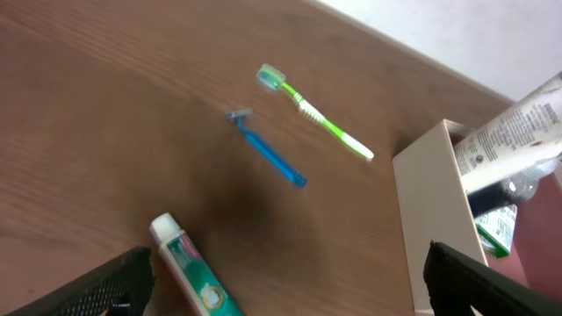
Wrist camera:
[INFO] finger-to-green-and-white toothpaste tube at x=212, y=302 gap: 152 millimetres
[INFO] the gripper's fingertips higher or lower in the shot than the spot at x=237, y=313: higher
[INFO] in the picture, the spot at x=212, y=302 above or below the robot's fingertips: below
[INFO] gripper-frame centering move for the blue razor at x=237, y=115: left 53 millimetres and down 28 millimetres
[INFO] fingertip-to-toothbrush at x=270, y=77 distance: 313 millimetres
